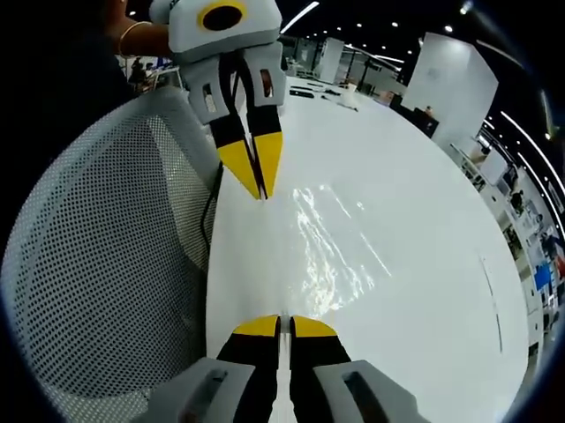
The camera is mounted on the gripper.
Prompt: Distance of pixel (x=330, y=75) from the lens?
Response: ~4187 mm

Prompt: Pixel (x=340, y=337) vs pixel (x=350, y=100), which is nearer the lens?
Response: pixel (x=340, y=337)

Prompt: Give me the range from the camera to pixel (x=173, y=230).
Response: ~177 mm

